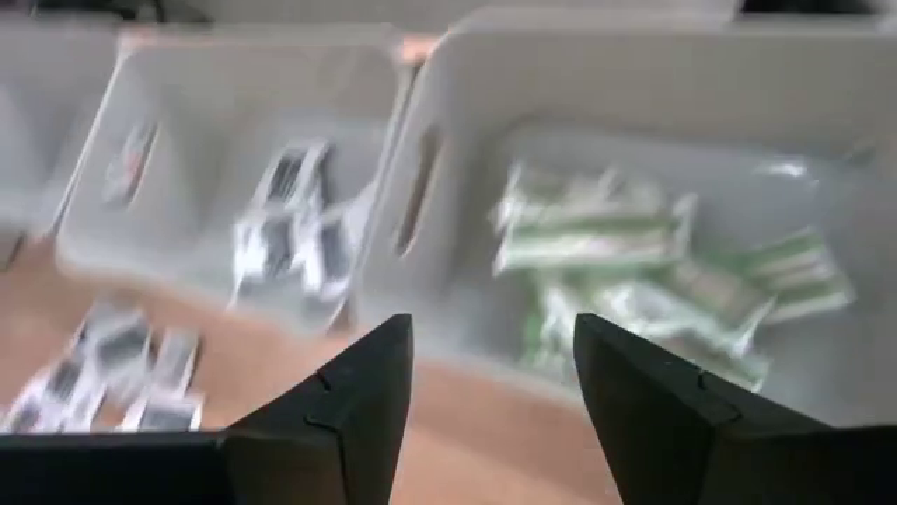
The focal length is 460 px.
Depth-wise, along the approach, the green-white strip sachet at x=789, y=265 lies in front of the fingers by 7.7 cm.
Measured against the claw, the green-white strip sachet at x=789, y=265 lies right.
